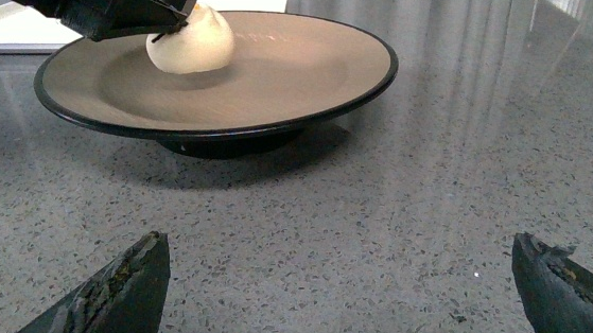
How far forward along the gripper's pointing direction does the plate @ (300, 71) sit relative to the gripper's fingertips in cm? No need to be exact.
23 cm
